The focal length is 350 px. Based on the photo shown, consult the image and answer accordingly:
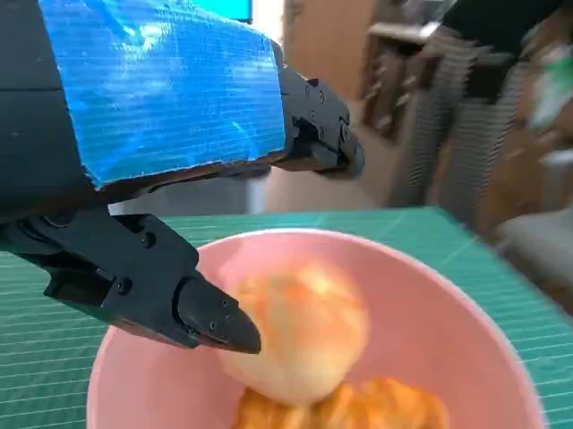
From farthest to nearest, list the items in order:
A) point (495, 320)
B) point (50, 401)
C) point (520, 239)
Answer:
point (520, 239)
point (495, 320)
point (50, 401)

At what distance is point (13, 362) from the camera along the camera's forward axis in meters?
0.249

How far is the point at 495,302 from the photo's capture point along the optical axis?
342mm

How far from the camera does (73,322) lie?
28.5 cm

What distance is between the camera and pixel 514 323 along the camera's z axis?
31.9cm

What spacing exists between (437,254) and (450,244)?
35 mm

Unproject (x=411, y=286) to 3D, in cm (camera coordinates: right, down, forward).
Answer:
(8.3, 4.6, 23.1)

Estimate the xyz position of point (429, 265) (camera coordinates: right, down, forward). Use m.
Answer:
(0.158, 0.054, 0.385)

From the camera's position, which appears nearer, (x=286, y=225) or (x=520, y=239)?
(x=286, y=225)

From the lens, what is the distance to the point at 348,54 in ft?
8.963

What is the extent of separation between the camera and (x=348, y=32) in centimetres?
265.8

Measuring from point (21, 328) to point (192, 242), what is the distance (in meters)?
0.169

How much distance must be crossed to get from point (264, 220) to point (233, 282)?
0.706 feet

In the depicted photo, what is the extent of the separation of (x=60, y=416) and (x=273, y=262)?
0.166 m

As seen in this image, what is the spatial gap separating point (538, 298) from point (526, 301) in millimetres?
15

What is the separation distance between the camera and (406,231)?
444mm

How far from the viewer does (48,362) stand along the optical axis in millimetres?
251

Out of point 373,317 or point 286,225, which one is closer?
point 373,317

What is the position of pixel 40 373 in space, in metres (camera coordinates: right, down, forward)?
(-0.172, 0.110, 0.244)

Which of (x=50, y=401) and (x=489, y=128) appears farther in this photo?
(x=489, y=128)

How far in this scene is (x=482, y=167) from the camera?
1045 millimetres

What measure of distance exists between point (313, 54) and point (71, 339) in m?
2.832

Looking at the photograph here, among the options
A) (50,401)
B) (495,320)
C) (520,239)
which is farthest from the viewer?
(520,239)
